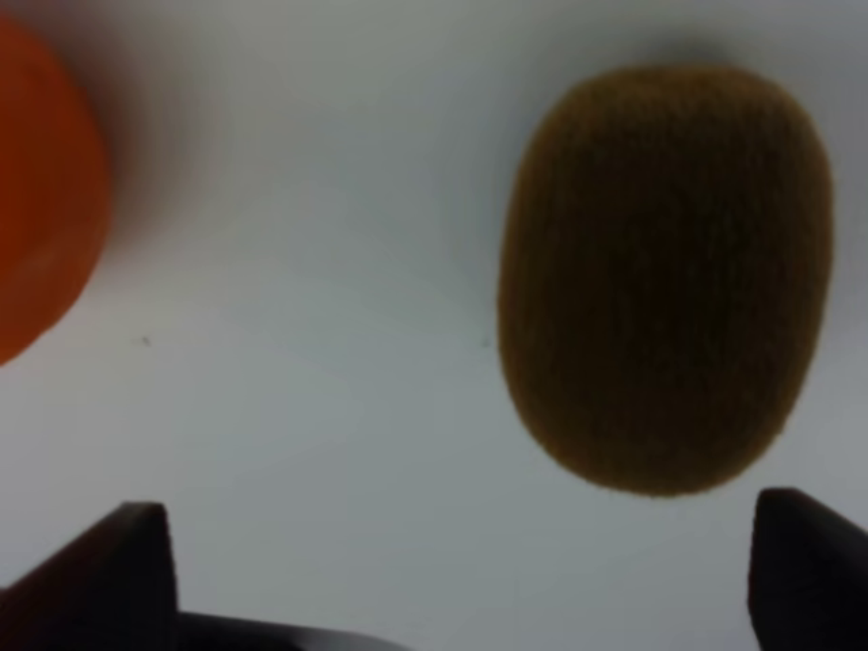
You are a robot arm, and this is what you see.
| remaining gripper advance to the orange | 0.036 metres. |
| remaining stroke from the gripper tips to the kiwi | 0.027 metres. |
| the kiwi lateral offset from the jaws | 0.033 metres right. |
